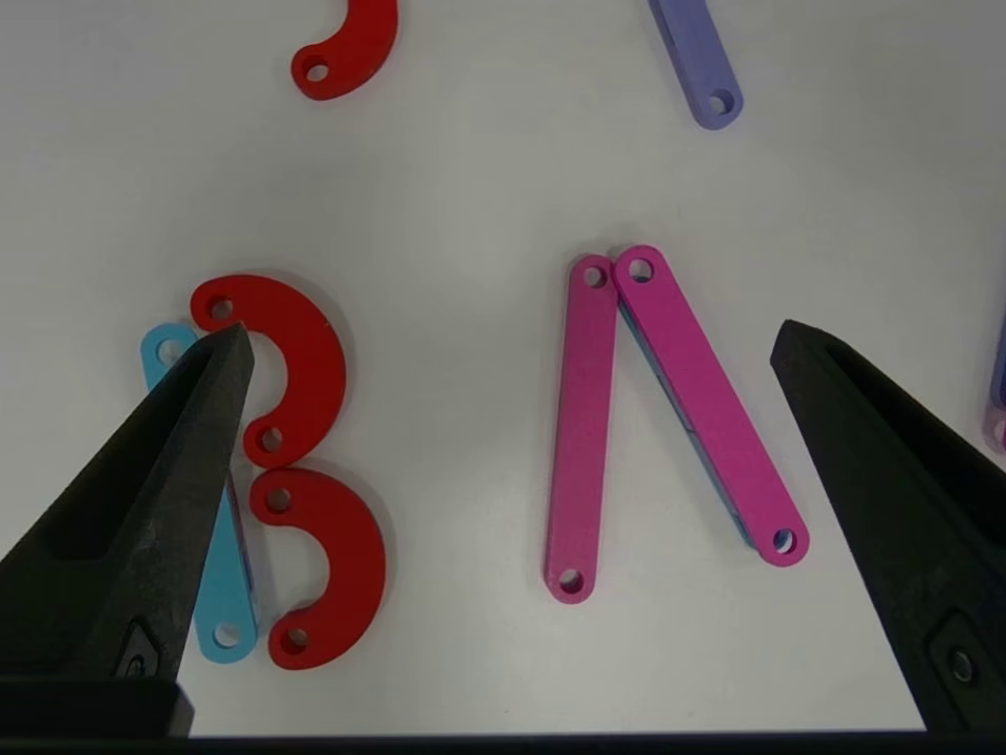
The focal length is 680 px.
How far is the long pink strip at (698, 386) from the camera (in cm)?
25.0
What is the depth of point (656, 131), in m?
0.262
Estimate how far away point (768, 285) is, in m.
0.262
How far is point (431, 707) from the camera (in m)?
0.247
